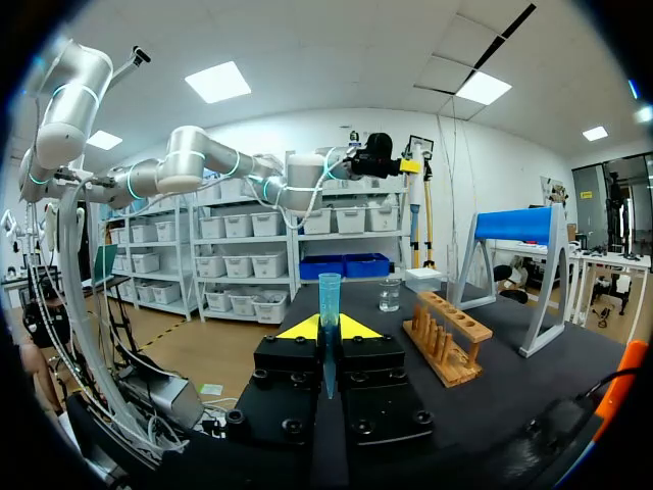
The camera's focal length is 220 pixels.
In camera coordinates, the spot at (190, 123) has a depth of 2.30 m.
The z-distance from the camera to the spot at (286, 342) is 0.09 m.
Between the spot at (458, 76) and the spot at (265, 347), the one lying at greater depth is the spot at (458, 76).
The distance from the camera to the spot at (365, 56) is 1.51 m.
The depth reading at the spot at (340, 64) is 1.65 m.
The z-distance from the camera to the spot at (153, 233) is 2.26 m.
